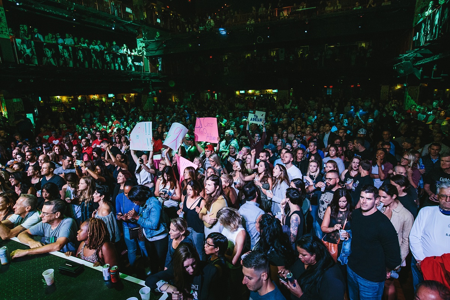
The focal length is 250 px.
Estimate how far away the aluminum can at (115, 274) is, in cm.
237.3
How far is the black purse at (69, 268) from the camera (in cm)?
255.1
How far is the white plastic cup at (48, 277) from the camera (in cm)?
239.6
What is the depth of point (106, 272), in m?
2.402
